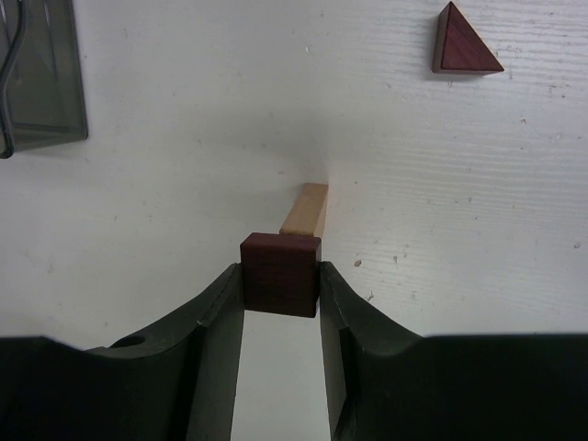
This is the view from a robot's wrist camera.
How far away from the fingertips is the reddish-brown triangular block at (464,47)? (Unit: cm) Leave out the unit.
13.3

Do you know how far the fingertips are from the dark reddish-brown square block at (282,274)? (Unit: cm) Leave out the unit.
1.0

